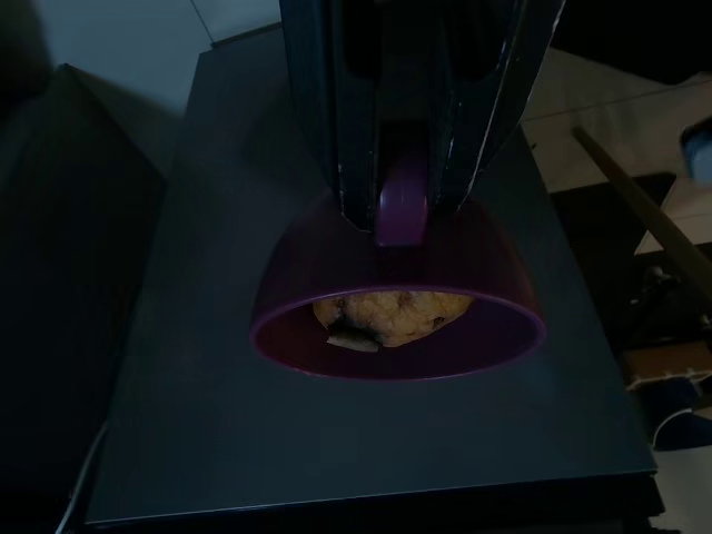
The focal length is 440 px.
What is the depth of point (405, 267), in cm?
9.5
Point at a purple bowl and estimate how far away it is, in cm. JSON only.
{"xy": [483, 334], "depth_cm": 17.7}
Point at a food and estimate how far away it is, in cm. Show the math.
Position in the image: (364, 322)
Opposite edges: (325, 327), (467, 310)
Size in pixels = √((467 - 325)² + (327 - 310)²) = 143 px
Physical size ≈ 5.4 cm
Distance from the camera = focal length × physical size / size in pixels = 440 × 5.4 / 143 = 16.6 cm
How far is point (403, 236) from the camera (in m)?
0.095
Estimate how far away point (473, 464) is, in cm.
39.7
